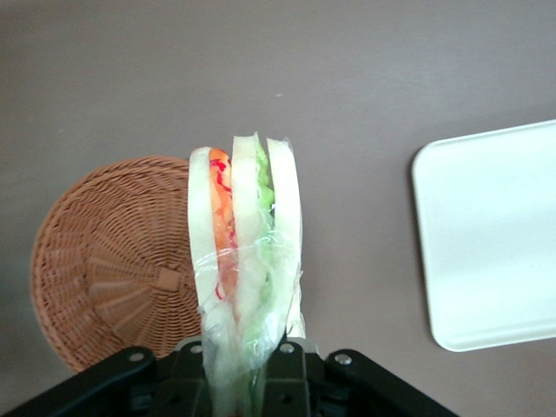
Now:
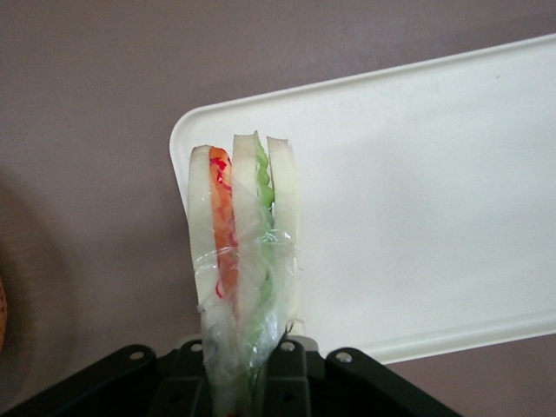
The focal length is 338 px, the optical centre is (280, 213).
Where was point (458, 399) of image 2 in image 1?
out of view
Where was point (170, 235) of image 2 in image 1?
[398, 231]
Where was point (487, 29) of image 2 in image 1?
out of view
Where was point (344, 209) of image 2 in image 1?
[531, 214]
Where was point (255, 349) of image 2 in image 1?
moved
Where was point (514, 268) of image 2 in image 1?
out of view
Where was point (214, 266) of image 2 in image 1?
moved
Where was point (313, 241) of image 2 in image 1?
[506, 237]
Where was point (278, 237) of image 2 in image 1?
moved
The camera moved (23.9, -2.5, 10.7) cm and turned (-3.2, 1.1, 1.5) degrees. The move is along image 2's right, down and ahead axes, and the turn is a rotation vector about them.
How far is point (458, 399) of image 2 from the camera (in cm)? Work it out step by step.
Match in image 1: out of view, so can't triangulate
Depth ~ 34.4 cm
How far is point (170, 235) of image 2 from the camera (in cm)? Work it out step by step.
Match in image 1: (398, 231)
Lens distortion: small
Without the rotation = (398, 231) rotated by (3.2, -1.1, -1.5) degrees = (391, 209)
Parallax in x = 391 - 170 = 221 px
Pixels from centre = 391 - 280 = 111 px
Depth = (focal length * move right - pixels from centre * move ahead) / parallax = (338 * 23.9 - 111 * 10.7) / 221 = (8078.2 - 1187.7) / 221 = 6890.5 / 221 = 31.2 cm
